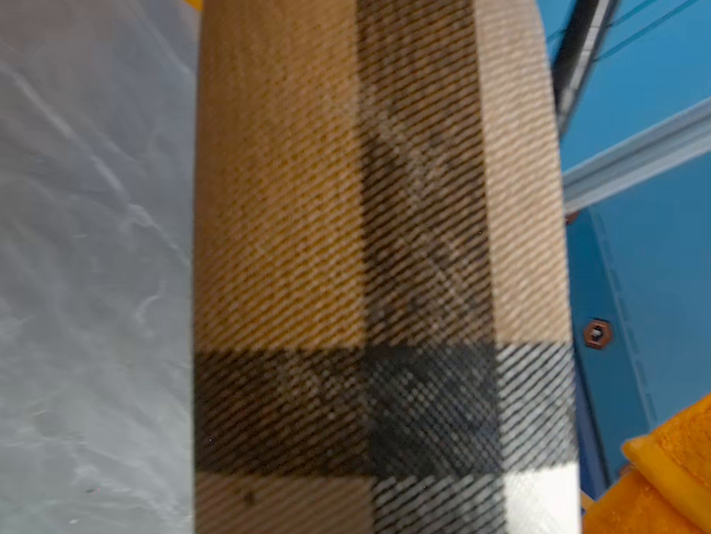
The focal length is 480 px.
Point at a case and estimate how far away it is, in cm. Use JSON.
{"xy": [383, 274], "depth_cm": 6.5}
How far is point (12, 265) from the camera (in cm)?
25.2
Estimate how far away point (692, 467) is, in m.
0.179
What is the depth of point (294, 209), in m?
0.066
